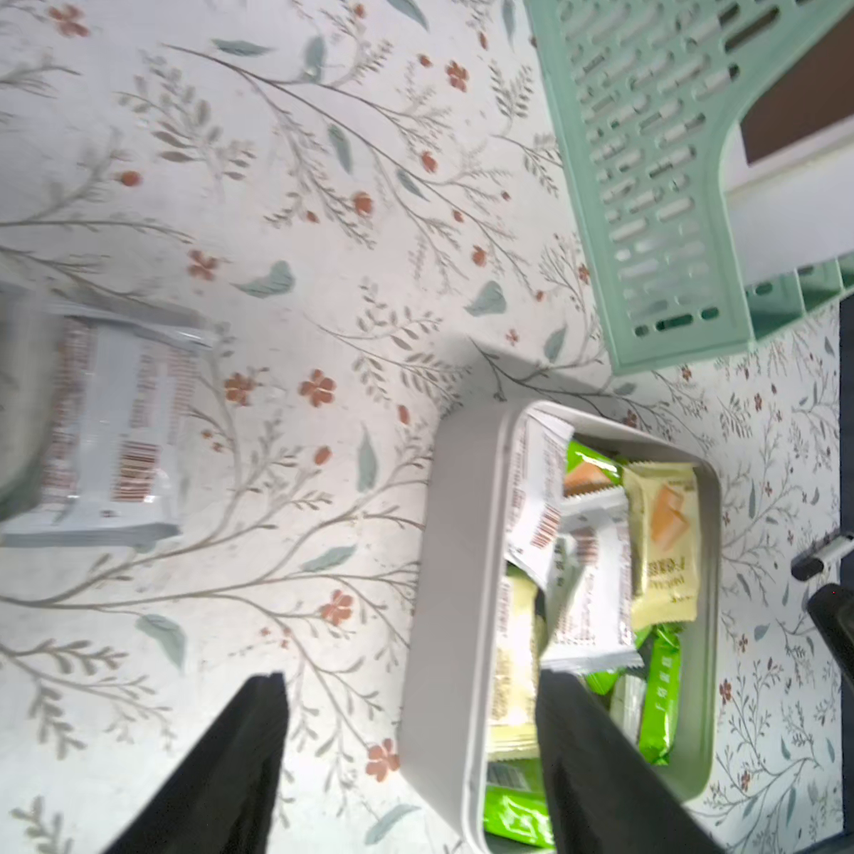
What's the forward offset of the green packet at x=517, y=802 from the fingertips along the tool axis? Give it in metres. Answer in a sentence. The approach depth from the fingertips to the green packet at x=517, y=802 is about 0.061 metres.
To get my fingers lined up with the green packet at x=517, y=802, which way and how far do I move sideways? Give it in metres. Answer in a sentence. The off-center distance of the green packet at x=517, y=802 from the gripper centerline is 0.052 metres right.
